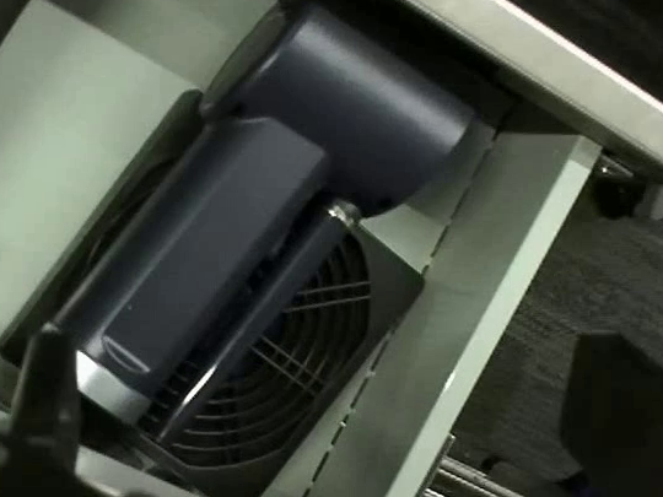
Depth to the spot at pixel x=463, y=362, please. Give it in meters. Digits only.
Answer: 0.380
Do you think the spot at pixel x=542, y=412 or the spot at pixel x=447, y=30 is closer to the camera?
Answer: spot at pixel x=447, y=30
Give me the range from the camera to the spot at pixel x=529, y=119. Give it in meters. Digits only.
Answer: 0.394
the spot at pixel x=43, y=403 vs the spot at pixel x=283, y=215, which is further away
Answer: spot at pixel x=283, y=215
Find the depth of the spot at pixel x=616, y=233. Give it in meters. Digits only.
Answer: 1.369
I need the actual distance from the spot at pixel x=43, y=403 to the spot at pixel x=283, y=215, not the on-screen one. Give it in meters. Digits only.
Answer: 0.221
